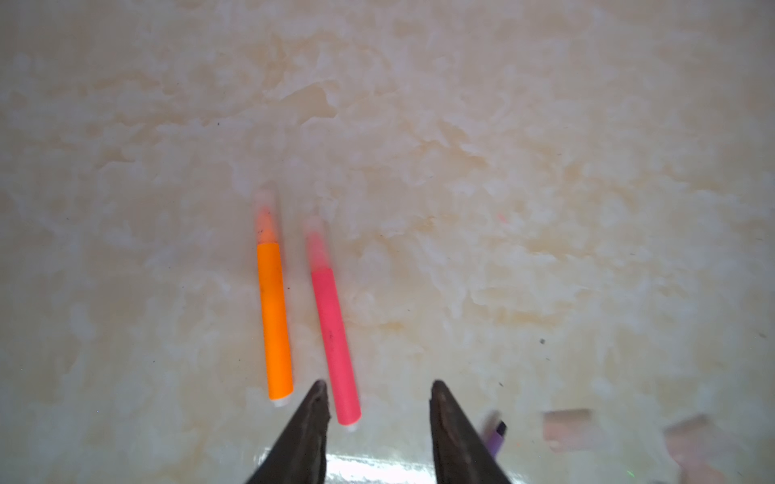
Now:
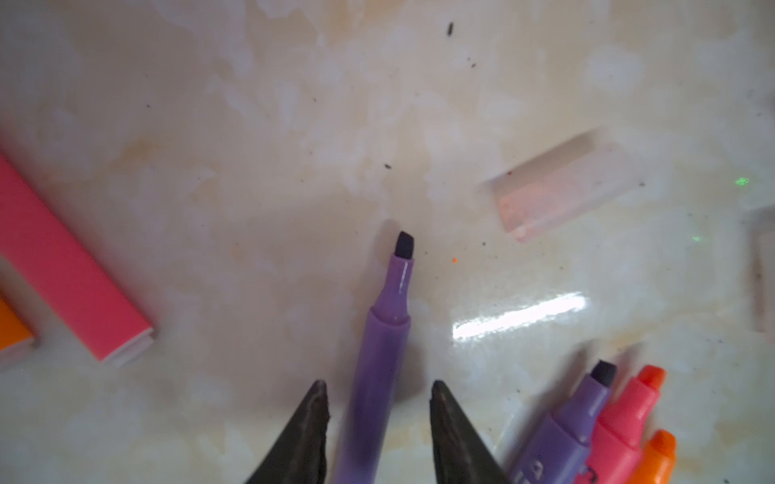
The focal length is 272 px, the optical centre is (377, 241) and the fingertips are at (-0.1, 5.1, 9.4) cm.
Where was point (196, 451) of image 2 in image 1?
out of view
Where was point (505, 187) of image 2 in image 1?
[549, 418]
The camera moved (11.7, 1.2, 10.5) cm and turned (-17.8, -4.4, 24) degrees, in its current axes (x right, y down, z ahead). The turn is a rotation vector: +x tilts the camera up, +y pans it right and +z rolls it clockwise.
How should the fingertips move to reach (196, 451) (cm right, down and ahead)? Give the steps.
Same point in image 1: out of view, so can't triangulate
Depth by eye ≈ 11.1 cm
Right of the camera ≈ -7.4 cm
Down from the camera ≈ 8.0 cm
From the fingertips = (right, down, depth) − fingertips = (-7.4, 8.0, 11.1) − (-0.1, 5.1, 9.4) = (-7.3, 2.9, 1.7) cm
Between the fingers? no
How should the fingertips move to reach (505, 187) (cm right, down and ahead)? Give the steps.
Same point in image 1: (549, 418)
Lens distortion: small
With the camera's turn undone = (549, 418) rotated by (17.8, 4.4, -24) degrees = (599, 243)
Shift in x = 599 − 505 = 94 px
Pixels from centre = 599 − 377 = 222 px
Depth = (focal length × move right − pixels from centre × move ahead) / shift = (272 × 11.7 − 222 × 10.5) / 94 = (3182.4 − 2331) / 94 = 851.4 / 94 = 9.1 cm
Right of the camera = (x − centre x) × depth / focal length = (505 − 377) × 9.1 / 272 = 4.3 cm
Down from the camera = (y − centre y) × depth / focal length = (187 − 241) × 9.1 / 272 = -1.8 cm
From the fingertips = (right, down, depth) − fingertips = (4.3, -1.8, 9.1) − (-0.1, 5.1, 9.4) = (4.4, -6.9, -0.3) cm
Between the fingers? no
